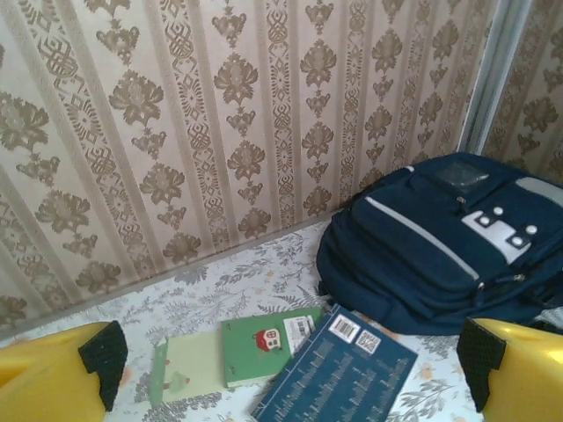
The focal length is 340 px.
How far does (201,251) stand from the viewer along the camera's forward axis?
63.9 cm

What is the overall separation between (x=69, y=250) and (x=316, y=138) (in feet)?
1.463

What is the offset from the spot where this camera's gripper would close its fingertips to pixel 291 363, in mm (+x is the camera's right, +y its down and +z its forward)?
(7, 158, 339)

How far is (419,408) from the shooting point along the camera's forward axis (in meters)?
0.405

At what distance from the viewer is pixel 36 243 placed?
491 millimetres

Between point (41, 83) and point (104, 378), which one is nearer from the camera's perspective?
point (104, 378)

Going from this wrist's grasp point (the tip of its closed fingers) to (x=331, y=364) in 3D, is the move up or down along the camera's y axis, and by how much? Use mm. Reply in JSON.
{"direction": "down", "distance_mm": 159}

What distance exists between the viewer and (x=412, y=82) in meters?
0.666

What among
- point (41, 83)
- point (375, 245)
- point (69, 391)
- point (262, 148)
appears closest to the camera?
point (69, 391)

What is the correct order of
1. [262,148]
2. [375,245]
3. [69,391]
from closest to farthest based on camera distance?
[69,391], [375,245], [262,148]

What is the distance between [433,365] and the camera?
17.55 inches

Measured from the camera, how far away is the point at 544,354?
69 mm

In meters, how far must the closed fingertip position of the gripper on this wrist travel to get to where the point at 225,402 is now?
0.390

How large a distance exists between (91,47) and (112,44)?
0.91 inches

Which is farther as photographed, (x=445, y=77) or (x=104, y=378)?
(x=445, y=77)

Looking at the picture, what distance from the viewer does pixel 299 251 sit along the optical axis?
0.627 metres

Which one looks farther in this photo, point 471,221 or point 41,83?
point 471,221

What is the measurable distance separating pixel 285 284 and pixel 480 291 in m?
0.288

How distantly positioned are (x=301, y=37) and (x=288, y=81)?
0.216 feet

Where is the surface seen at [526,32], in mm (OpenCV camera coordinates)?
(472, -351, 662)

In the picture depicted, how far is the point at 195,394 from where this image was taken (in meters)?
0.429

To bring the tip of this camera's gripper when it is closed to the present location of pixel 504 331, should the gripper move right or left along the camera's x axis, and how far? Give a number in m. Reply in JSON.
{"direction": "right", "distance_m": 0.050}

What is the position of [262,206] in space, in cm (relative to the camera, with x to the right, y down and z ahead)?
(-4.2, -1.0, 65.1)

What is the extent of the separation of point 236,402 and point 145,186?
330 millimetres

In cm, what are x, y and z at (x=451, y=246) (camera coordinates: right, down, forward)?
(25.3, 5.3, 51.6)

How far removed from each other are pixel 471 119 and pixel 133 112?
2.393 ft

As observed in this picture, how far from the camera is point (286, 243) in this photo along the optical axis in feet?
2.129
